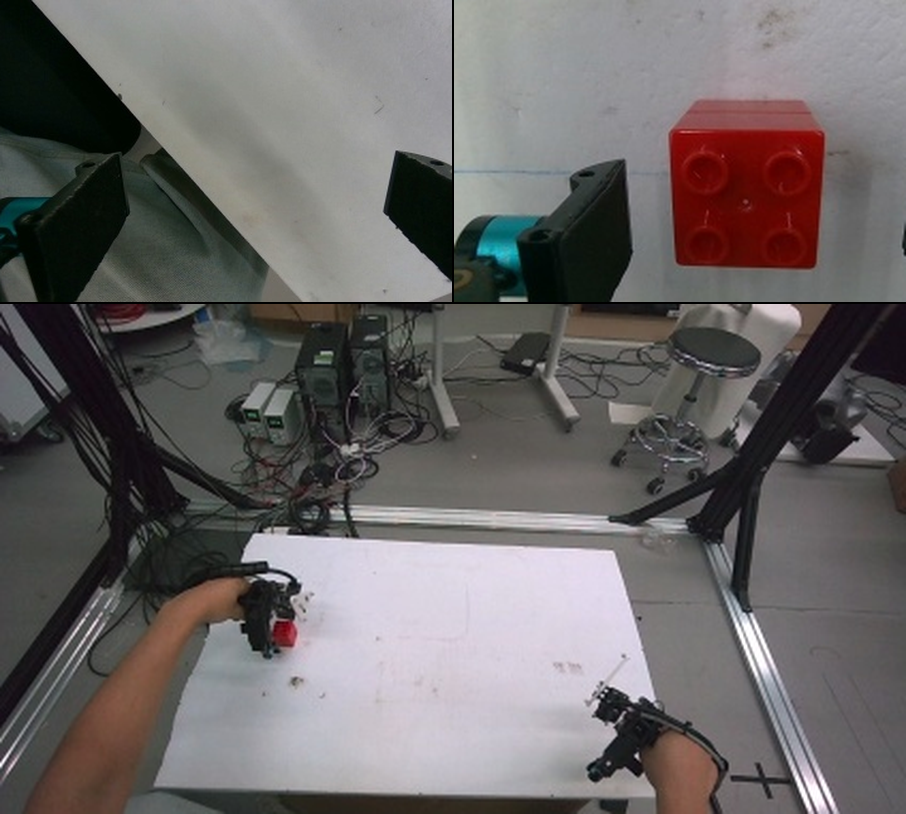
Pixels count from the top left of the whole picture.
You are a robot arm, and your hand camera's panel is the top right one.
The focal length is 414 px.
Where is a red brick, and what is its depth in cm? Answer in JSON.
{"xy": [747, 185], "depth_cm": 8.5}
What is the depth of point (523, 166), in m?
0.130
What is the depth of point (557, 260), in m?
0.066
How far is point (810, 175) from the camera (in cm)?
8.2
